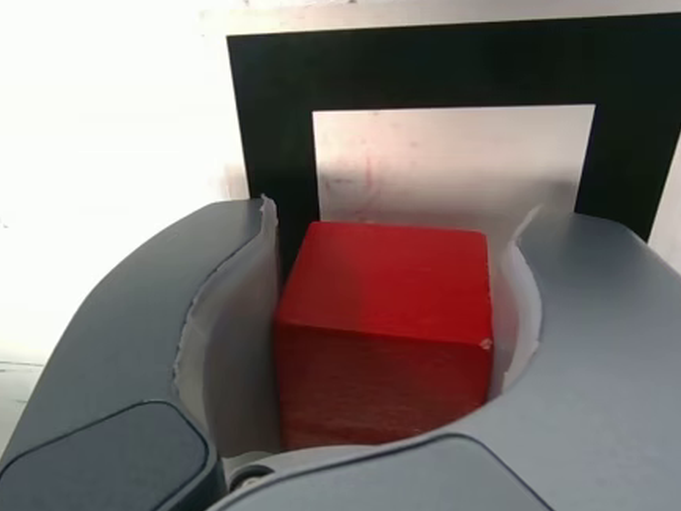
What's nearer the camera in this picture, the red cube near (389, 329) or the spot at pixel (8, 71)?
The red cube near (389, 329).
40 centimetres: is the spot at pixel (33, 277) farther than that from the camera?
No.
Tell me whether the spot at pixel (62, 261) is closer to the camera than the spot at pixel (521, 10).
No.
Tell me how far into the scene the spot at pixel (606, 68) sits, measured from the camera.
Approximately 13.2 centimetres.
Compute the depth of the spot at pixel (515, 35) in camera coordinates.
Approximately 13.0 centimetres.
